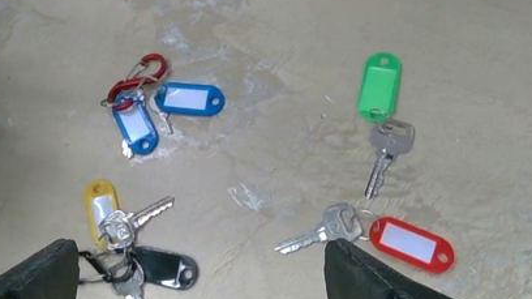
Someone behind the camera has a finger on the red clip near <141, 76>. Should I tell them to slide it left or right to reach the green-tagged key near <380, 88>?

right

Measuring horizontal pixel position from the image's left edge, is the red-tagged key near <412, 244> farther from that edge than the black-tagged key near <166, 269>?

yes

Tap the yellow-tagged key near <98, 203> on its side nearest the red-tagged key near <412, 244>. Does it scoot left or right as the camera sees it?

left

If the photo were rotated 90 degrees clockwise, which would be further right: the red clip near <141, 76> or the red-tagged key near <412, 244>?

the red clip

